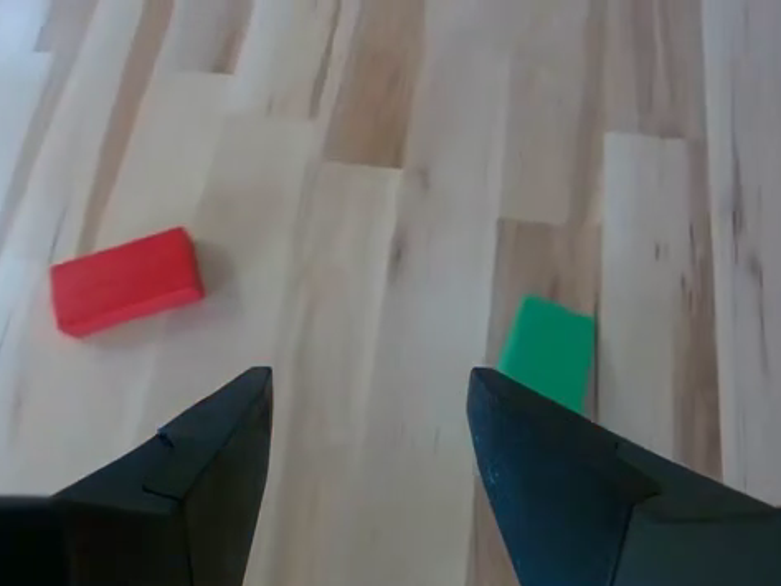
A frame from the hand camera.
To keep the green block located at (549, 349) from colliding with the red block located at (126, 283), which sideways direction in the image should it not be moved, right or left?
left
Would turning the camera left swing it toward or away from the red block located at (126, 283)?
toward
